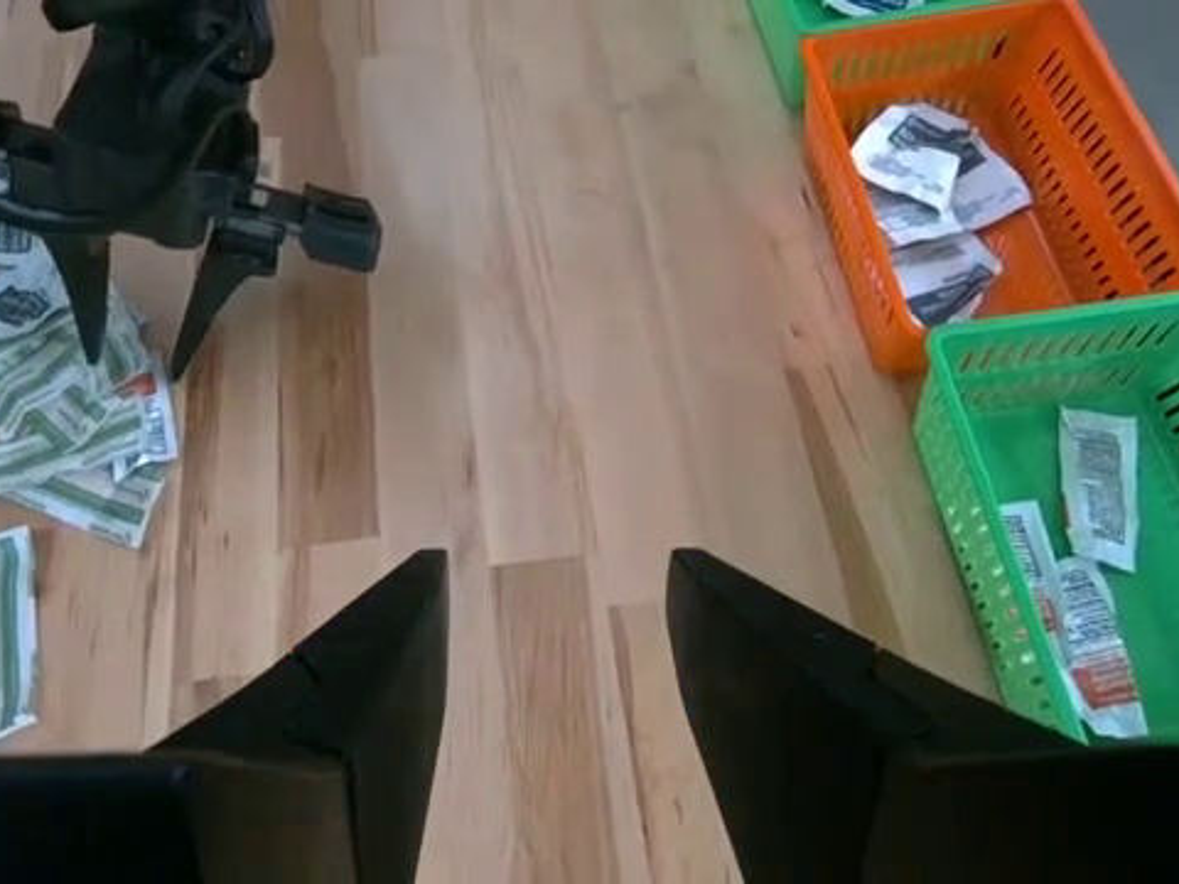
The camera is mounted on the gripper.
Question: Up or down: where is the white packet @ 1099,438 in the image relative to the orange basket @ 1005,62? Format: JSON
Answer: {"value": "down"}

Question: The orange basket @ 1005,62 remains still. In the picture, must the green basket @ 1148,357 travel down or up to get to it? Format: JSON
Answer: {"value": "up"}

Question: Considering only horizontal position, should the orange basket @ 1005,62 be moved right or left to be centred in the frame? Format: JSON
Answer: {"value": "left"}

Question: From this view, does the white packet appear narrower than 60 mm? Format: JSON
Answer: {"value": true}

